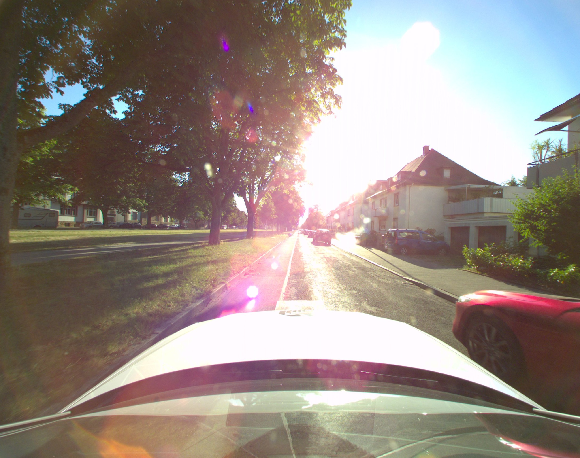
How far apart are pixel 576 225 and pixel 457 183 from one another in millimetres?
20286

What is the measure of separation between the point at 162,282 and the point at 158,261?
2.91m

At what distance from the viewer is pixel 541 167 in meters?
8.58

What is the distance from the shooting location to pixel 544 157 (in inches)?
331

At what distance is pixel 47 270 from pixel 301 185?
78.5 feet

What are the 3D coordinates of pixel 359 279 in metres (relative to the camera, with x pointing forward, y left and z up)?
(7.20, -2.19, -1.68)

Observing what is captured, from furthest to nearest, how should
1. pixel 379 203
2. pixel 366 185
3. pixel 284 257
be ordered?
pixel 366 185 > pixel 379 203 > pixel 284 257

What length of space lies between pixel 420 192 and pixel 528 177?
51.4 feet

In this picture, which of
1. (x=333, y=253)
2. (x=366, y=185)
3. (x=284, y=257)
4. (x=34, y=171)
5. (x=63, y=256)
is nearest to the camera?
(x=63, y=256)

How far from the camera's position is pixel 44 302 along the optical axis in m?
3.56

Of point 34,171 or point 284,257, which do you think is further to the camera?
point 34,171

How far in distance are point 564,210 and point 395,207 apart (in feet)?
69.4

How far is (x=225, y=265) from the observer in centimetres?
794

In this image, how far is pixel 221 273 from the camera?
6670 mm

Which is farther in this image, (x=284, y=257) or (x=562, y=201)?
(x=284, y=257)

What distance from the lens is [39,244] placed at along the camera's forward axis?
40.4ft

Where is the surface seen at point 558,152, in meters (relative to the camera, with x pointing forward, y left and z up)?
(8.04, -9.81, 2.74)

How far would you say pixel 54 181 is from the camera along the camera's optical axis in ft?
76.4

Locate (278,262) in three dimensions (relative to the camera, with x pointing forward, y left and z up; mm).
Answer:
(10632, 784, -1678)

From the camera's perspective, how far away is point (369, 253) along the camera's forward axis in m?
16.3

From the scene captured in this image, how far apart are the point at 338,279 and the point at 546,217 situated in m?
6.46

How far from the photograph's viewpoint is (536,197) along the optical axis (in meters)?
6.94

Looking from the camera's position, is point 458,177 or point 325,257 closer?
point 325,257
